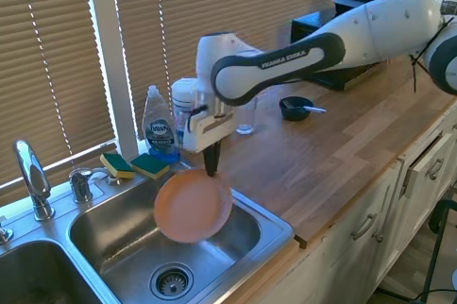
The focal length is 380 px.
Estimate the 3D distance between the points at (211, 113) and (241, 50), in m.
0.16
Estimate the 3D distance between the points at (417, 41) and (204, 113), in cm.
45.0
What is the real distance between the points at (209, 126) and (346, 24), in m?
0.37
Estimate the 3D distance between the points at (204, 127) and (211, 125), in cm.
2.8
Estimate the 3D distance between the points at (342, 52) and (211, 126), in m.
0.34
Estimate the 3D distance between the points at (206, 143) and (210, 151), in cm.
5.1
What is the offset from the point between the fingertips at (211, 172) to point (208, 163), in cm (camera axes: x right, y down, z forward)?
-0.7, -2.4, -2.0
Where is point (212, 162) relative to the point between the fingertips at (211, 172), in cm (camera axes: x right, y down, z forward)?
0.5, -2.7, -2.6
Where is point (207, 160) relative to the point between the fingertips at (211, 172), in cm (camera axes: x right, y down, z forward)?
-0.9, -3.4, -2.5
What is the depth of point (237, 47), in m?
0.82
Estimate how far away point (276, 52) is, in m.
0.70
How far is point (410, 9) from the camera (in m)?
0.65
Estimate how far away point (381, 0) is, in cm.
68.2
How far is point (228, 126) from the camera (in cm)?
95.3
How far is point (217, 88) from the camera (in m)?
0.74
